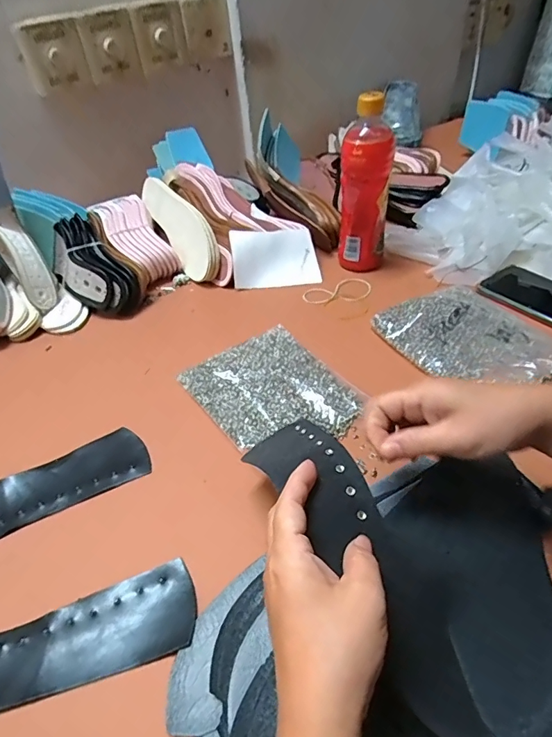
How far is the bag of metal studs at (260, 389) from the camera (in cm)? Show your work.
Endpoints: (248, 339), (338, 438)
Physical size ≈ 14.9 cm
Size in the image = √((338 − 248)² + (438 − 339)²) = 134 px
Focal length ≈ 440 px
Distance = focal length × physical size ÷ size in the image = 440 × 14.9 ÷ 134 = 48.9 cm
